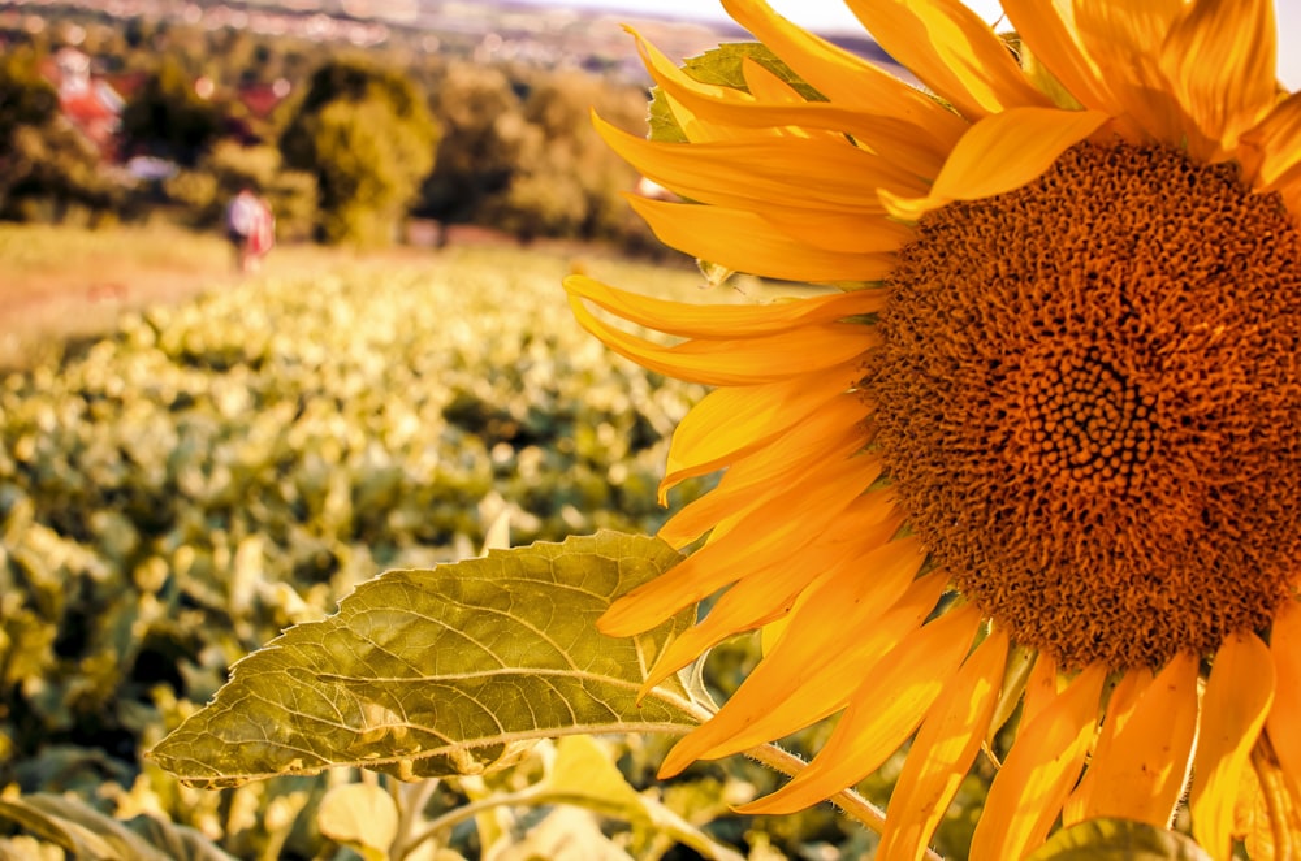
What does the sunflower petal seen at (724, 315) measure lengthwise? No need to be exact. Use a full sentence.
Measured along its longest side, the sunflower petal seen at (724, 315) is about 9 centimeters.
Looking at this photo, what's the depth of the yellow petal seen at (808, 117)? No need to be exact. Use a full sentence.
The z-distance from the camera to the yellow petal seen at (808, 117) is 47 centimeters.
